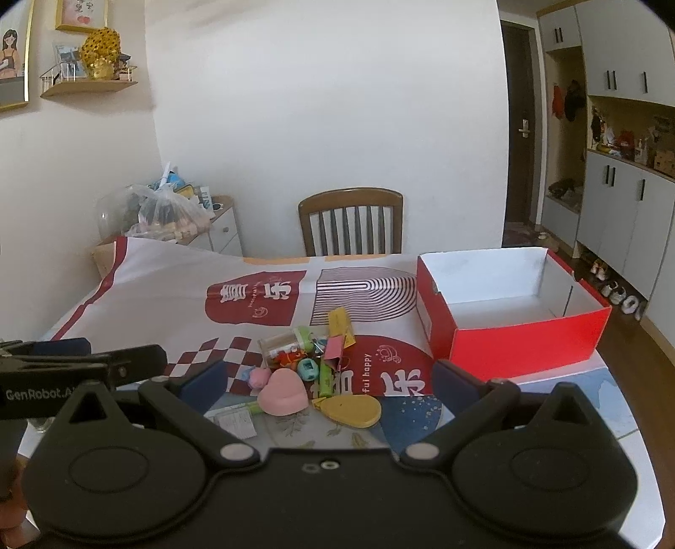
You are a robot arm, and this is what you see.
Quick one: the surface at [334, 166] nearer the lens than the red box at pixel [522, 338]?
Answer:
No.
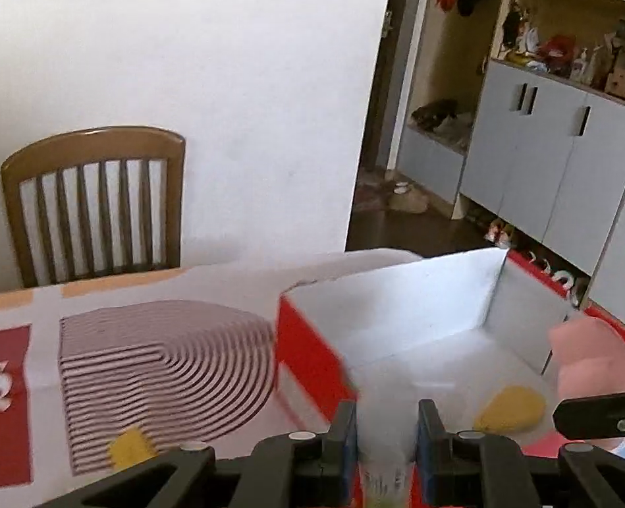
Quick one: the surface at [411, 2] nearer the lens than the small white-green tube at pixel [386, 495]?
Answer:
No.
